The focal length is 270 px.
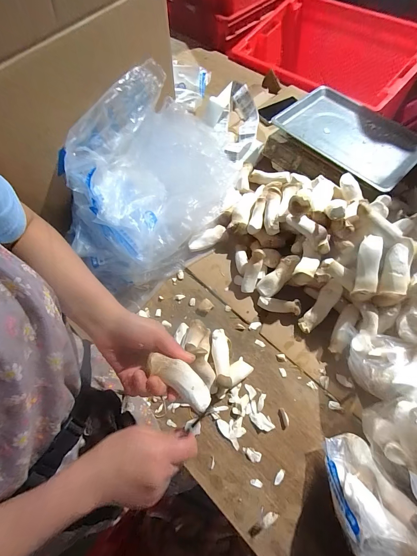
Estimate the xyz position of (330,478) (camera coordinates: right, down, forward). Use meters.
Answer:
(0.187, 0.307, 0.405)

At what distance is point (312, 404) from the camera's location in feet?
1.618

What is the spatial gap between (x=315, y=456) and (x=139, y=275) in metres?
0.465

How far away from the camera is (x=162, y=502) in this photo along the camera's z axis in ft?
3.175

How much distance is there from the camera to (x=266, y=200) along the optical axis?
23.67 inches

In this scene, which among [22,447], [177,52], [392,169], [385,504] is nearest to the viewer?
[22,447]

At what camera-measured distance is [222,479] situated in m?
0.438

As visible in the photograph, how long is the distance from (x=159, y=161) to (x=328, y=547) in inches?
28.16

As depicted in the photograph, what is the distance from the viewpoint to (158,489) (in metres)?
0.284

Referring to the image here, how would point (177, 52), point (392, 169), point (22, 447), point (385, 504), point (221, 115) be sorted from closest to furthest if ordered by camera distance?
point (22, 447) → point (385, 504) → point (392, 169) → point (221, 115) → point (177, 52)

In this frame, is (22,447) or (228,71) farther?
(228,71)

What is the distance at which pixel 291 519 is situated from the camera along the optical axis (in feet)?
1.373

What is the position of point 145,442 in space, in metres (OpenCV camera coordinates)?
(-0.070, 0.184, 0.297)

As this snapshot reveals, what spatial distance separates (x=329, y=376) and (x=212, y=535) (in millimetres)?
886

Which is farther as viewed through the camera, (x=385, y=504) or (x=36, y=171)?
(x=36, y=171)

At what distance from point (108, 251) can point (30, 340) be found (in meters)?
0.304

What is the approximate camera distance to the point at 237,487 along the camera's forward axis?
435 millimetres

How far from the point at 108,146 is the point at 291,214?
378mm

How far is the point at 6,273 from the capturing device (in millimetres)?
216

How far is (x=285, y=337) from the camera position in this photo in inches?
21.51

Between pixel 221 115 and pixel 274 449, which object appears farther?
pixel 221 115

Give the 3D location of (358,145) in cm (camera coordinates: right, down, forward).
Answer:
(38.1, -33.8, 67.6)

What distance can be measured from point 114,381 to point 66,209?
0.335 meters
